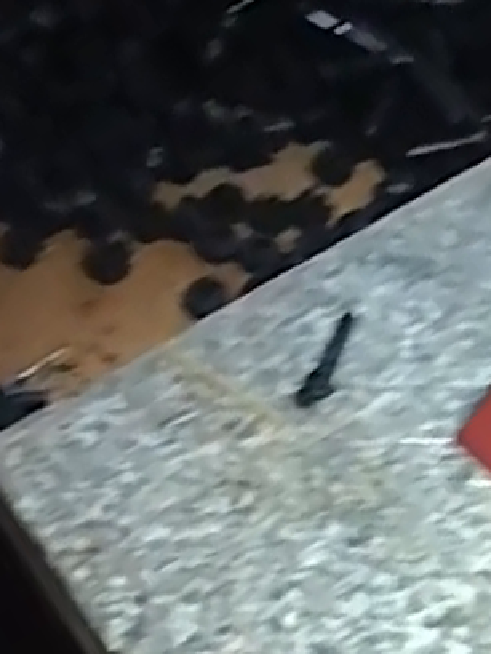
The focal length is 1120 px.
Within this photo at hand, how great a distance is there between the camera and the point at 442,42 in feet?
1.759

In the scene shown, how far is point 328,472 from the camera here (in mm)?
403

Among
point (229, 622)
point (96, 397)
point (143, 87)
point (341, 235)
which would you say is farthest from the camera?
point (143, 87)

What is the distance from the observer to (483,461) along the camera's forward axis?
405 mm

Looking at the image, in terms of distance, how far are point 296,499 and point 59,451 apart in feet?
0.281

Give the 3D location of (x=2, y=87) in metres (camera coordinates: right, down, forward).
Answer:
(-0.110, -0.109, 0.509)

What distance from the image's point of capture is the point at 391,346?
0.439m

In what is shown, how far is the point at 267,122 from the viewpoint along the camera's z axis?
1.759 ft

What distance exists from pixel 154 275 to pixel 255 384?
8.8cm

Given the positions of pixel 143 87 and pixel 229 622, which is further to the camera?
pixel 143 87

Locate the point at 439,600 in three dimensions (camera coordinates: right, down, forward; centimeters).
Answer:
(6.4, 9.0, 37.5)

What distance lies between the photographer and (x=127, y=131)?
521 mm

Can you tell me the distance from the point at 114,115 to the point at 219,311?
0.129 meters

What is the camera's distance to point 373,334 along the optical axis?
1.450 ft

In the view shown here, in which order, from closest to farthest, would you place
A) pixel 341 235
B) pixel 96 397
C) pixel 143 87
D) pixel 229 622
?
pixel 229 622
pixel 96 397
pixel 341 235
pixel 143 87

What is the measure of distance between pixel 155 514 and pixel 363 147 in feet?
0.735

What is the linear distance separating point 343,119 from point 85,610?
269mm

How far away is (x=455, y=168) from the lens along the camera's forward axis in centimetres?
50.5

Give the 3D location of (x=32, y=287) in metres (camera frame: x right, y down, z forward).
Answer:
(-0.090, -0.018, 0.485)

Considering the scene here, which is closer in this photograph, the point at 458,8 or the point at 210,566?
the point at 210,566

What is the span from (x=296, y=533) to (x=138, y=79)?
0.243m

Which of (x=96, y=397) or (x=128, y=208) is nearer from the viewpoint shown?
(x=96, y=397)

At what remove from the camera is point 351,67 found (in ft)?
1.763
